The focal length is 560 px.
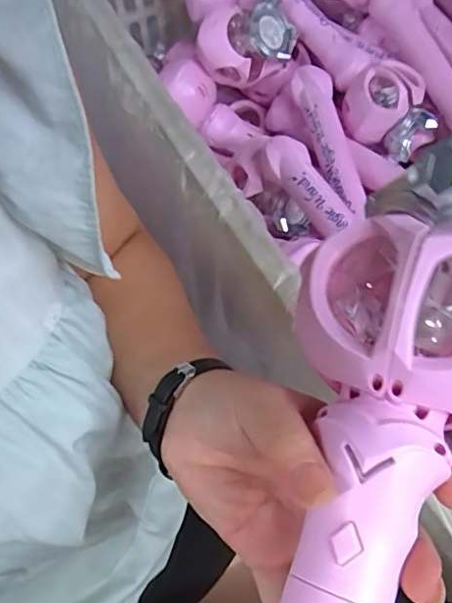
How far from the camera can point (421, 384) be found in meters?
0.190

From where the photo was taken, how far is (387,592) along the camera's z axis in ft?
0.603

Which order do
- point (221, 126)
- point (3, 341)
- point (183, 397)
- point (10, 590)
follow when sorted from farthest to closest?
point (221, 126) → point (10, 590) → point (183, 397) → point (3, 341)

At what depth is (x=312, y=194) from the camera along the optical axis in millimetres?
547

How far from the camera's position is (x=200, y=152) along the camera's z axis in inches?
17.82

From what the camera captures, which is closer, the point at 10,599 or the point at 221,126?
the point at 10,599

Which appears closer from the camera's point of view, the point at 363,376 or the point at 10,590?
the point at 363,376

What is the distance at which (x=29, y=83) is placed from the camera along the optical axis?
18.4 centimetres

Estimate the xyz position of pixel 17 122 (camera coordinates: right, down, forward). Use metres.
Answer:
(-0.069, -0.060, 0.193)

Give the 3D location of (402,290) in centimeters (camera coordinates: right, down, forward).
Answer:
(6.4, -0.4, 19.8)

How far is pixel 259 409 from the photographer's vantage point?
22.4cm

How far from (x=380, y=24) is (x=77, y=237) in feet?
2.039

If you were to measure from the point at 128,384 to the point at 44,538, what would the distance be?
0.085 meters

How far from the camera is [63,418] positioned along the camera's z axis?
0.266 m

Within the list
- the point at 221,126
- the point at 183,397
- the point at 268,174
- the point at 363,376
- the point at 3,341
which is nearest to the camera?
the point at 363,376

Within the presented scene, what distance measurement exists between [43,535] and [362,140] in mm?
542

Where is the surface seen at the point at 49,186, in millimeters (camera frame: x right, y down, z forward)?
(-60, -40, 199)

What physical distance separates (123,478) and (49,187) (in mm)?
217

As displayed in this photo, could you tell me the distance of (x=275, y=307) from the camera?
0.403 metres

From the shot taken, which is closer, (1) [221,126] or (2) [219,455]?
(2) [219,455]

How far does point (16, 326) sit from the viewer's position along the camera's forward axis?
24.3 cm

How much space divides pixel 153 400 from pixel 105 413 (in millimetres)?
30

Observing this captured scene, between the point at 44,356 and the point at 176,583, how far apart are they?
0.318 metres
